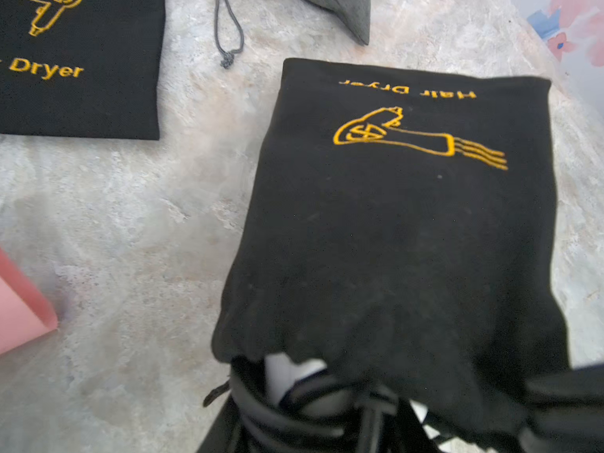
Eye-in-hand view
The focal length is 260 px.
Checking: how far is the point at 128,403 from the point at 85,67 in cm?
24.9 cm
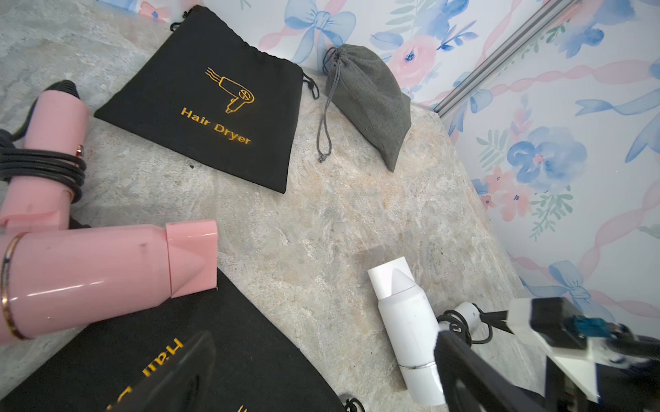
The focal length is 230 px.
Checking: how far is the point at 83,199 from the point at 381,196 in cm?
39.7 cm
